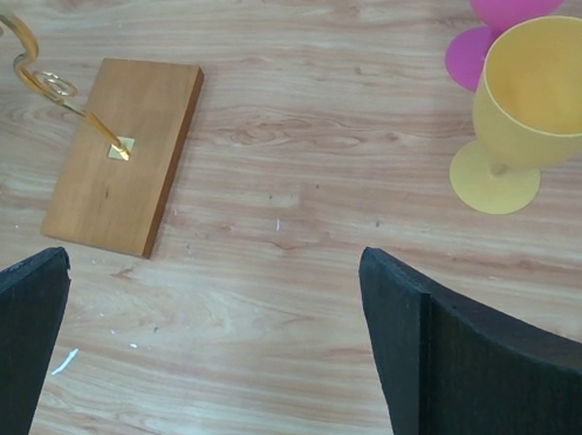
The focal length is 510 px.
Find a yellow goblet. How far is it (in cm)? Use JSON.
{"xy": [559, 85], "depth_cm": 34.8}
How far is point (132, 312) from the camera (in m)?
0.482
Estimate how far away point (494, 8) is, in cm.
37.7
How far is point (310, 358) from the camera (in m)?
0.432
